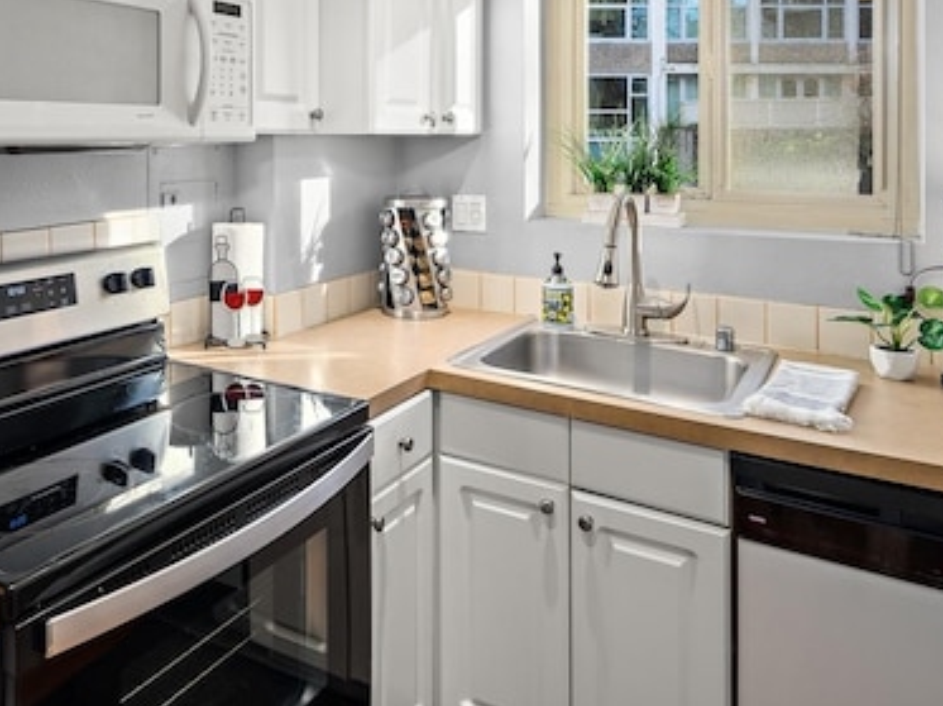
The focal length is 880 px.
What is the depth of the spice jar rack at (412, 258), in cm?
254.1
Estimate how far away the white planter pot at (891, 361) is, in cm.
189.0
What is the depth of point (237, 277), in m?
2.168
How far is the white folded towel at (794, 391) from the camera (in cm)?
170.1
